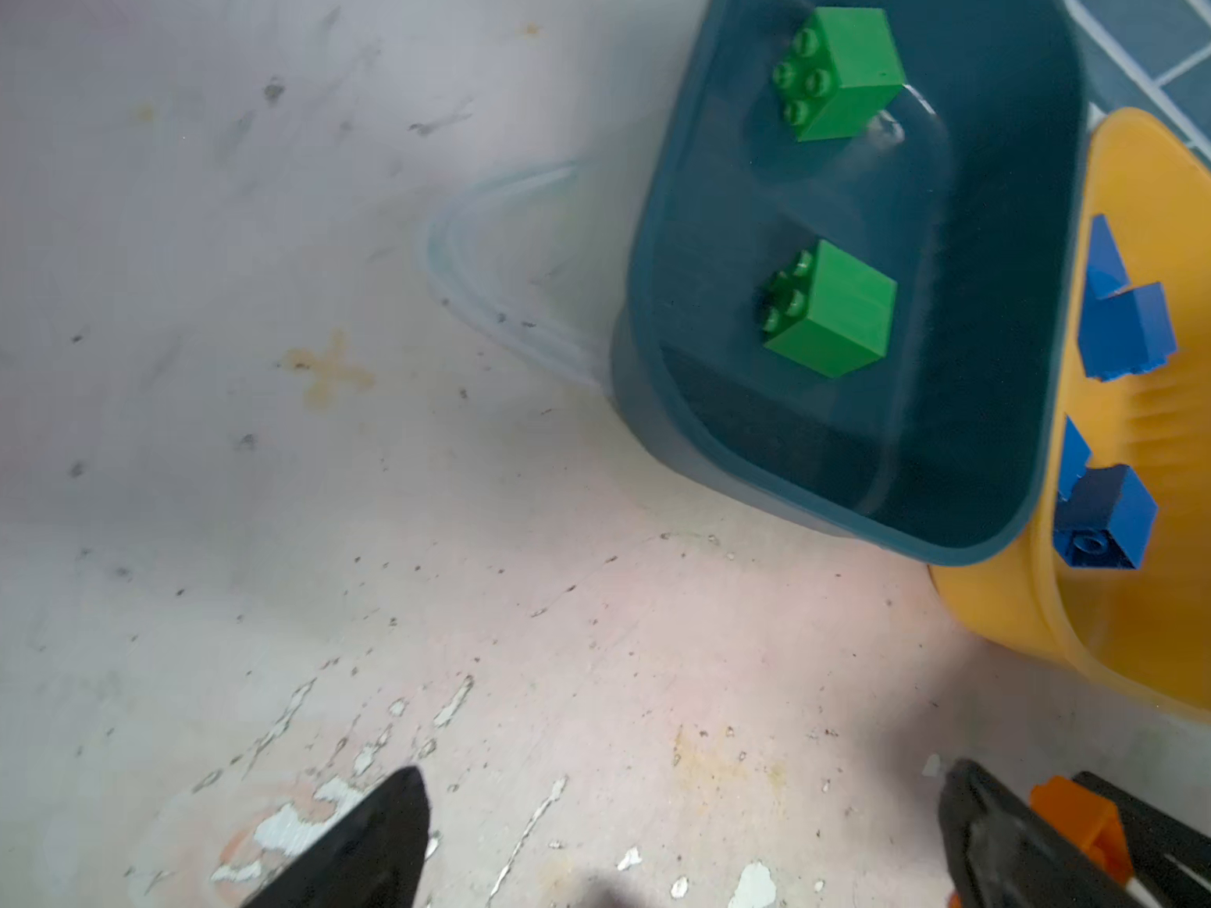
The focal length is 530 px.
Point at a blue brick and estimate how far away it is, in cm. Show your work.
Pixel: (1105, 519)
Edges: (1104, 567), (1106, 468)
Span in pixels = sqrt((1106 - 1104)^2 + (567 - 468)^2) = 99 px
Actual span: about 4.8 cm
Distance = focal length * actual span / span in pixels = 530 * 4.8 / 99 = 25.7 cm
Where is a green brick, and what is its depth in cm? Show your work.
Pixel: (839, 76)
Edges: (777, 88), (897, 54)
Span in pixels = sqrt((897 - 777)^2 + (88 - 54)^2) = 125 px
Actual span: about 5.1 cm
Distance = focal length * actual span / span in pixels = 530 * 5.1 / 125 = 21.6 cm
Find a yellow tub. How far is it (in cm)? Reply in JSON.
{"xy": [1162, 629], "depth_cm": 26.9}
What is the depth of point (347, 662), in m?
0.158
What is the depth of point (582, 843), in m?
0.180
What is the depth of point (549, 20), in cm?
19.9
